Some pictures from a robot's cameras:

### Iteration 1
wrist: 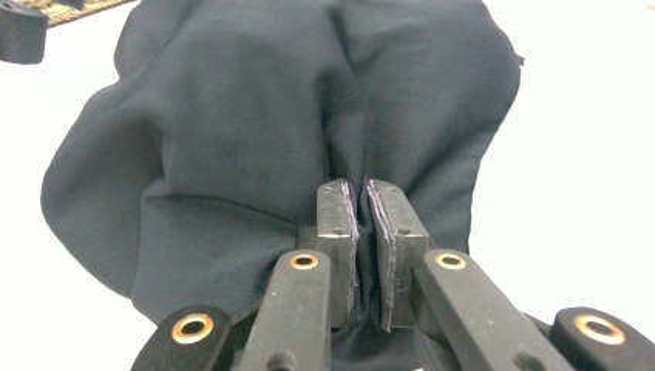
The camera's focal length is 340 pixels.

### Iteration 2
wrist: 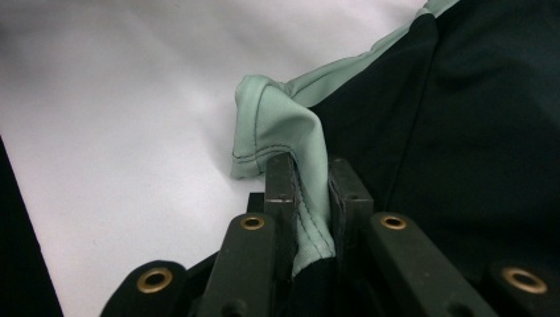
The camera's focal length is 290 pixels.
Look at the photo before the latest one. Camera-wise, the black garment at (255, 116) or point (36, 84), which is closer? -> It looks like the black garment at (255, 116) is nearer.
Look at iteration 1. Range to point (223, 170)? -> It's roughly 0.123 m from the lens.
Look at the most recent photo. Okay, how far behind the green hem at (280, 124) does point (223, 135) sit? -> The gap is 0.035 m.
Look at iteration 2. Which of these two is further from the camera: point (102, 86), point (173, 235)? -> point (102, 86)
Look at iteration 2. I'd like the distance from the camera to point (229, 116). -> 0.135 m from the camera.
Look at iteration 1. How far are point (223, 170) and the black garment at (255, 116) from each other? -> 0.023 m or so.
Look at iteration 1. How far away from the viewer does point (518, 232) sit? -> 0.157 m, roughly.
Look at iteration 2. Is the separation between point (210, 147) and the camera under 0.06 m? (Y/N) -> N.
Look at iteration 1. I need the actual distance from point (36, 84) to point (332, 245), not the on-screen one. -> That's roughly 0.255 m.
